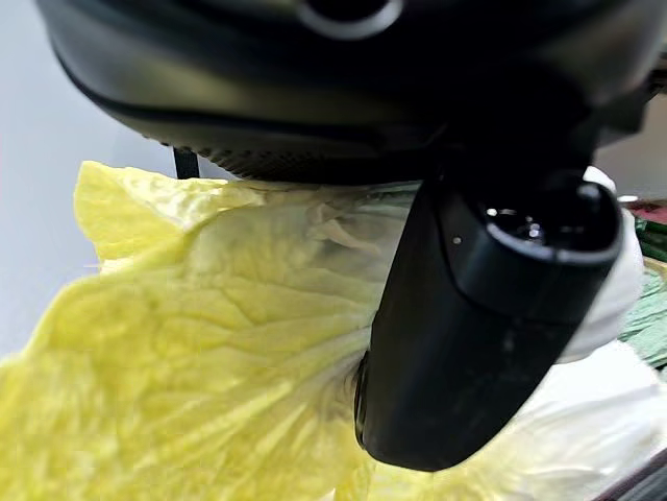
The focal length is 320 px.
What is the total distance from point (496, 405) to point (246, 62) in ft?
0.25

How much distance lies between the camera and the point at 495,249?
4.8 cm

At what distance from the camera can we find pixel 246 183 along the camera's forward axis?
9.0 cm

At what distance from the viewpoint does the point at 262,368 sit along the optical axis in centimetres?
9.5

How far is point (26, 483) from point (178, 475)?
42 millimetres

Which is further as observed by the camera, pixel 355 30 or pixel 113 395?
pixel 113 395

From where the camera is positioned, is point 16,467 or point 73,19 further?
point 16,467

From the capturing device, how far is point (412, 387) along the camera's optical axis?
2.74 inches

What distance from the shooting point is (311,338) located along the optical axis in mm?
92

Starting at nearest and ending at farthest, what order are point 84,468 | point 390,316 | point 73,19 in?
point 73,19
point 390,316
point 84,468

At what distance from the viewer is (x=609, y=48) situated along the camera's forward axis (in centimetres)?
4.1

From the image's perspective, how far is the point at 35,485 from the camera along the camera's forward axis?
90mm

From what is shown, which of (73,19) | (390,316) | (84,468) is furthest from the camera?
(84,468)

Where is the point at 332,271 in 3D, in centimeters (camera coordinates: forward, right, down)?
(8.9, -0.5, 0.2)

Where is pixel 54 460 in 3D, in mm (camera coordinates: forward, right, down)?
(93, -88, 59)

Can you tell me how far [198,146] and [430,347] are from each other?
2.35 inches

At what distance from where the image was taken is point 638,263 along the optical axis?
0.09 metres

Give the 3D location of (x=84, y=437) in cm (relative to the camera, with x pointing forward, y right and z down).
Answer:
(9.7, -8.1, 5.4)

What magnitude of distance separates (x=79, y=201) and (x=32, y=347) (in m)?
0.05

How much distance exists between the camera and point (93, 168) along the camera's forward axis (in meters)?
0.11

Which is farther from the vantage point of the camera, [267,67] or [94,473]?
[94,473]

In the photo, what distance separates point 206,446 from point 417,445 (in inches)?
2.61

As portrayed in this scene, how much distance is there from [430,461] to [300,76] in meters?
0.09
